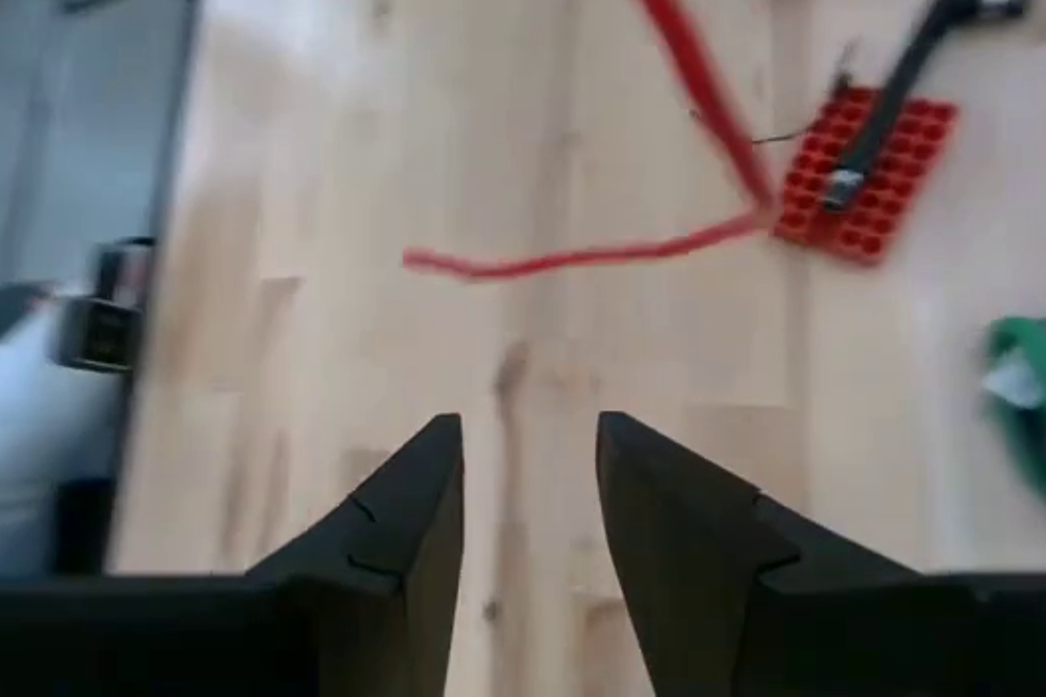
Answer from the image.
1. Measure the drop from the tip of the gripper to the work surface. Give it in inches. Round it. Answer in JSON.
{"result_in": 7}
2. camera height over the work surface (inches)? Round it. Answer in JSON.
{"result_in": 11}
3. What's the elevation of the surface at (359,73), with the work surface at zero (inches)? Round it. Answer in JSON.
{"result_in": 0}
